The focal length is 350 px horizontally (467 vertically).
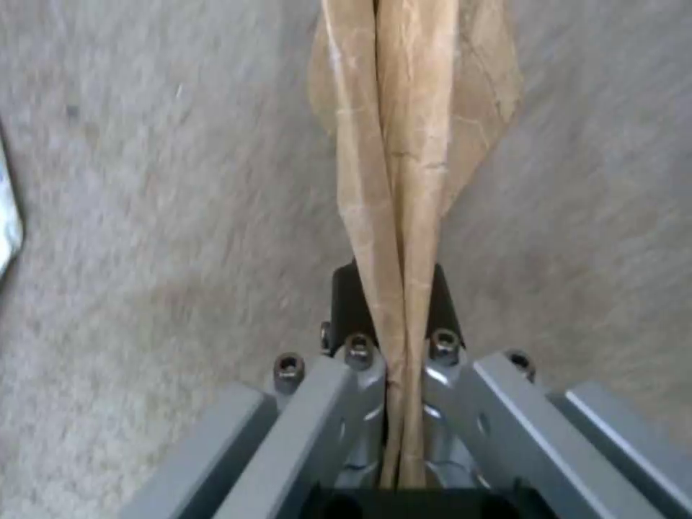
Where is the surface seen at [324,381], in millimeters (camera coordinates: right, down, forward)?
(-5, 20, 80)

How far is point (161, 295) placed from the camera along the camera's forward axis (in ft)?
0.520

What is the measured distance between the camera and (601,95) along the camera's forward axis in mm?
148

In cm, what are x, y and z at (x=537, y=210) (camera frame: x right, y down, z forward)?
(8.0, -1.6, 14.7)

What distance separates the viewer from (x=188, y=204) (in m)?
0.160

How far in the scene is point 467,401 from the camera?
0.086m

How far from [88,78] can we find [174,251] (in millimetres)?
79

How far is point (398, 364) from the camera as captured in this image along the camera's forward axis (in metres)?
0.102

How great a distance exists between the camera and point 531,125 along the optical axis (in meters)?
0.150

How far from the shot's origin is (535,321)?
0.144 m

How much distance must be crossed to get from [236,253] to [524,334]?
4.92 inches

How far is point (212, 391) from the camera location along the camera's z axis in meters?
0.154

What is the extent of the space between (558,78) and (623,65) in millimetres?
27

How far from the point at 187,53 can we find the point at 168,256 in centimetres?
7.3

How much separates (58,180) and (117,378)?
0.253ft

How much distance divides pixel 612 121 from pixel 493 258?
6.6 centimetres

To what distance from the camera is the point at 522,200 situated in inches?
5.82

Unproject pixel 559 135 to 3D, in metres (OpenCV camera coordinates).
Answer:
(0.090, -0.040, 0.148)
